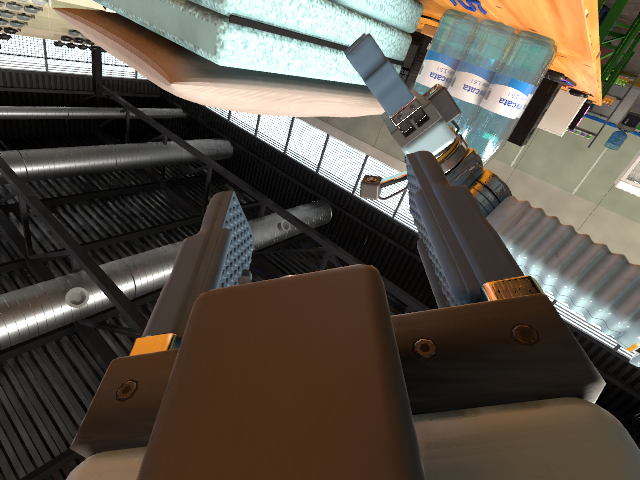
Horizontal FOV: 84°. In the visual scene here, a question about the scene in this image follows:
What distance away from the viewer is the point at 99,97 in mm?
19185

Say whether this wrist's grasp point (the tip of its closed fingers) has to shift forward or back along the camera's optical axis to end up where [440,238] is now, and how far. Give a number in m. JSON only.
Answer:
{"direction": "back", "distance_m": 0.054}

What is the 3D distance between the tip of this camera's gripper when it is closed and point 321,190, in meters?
16.61

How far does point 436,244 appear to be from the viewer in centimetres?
10.3

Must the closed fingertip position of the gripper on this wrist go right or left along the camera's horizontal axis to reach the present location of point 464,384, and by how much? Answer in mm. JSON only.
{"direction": "right", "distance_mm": 23}

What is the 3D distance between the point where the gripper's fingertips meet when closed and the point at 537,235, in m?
0.32

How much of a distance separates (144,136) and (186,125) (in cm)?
305.0

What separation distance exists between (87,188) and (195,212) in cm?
488.3

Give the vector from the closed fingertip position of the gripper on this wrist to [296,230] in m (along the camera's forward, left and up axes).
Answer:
(14.600, 0.972, 0.374)

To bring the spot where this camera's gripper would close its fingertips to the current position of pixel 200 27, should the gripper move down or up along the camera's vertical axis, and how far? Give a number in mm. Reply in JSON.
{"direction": "up", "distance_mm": 355}

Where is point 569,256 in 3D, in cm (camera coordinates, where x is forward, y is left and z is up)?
(35.6, -24.8, -1.6)

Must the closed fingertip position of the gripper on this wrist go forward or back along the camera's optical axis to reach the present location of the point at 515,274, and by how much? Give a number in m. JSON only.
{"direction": "back", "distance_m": 0.071}

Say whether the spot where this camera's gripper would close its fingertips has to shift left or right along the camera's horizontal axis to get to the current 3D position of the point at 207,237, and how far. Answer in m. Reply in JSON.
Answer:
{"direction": "left", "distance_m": 0.042}

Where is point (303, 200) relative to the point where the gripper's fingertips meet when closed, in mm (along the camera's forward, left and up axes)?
(17235, 805, 1904)

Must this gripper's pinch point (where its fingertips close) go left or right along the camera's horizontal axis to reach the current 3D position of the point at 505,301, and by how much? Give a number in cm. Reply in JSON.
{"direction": "right", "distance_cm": 3.5}

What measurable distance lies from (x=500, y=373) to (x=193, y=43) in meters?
0.75

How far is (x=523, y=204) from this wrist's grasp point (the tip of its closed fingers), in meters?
0.33

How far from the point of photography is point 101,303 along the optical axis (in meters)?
9.01

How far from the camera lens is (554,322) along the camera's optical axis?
0.213 feet

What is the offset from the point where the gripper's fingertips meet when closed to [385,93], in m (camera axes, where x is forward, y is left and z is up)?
(0.195, -0.063, 0.126)
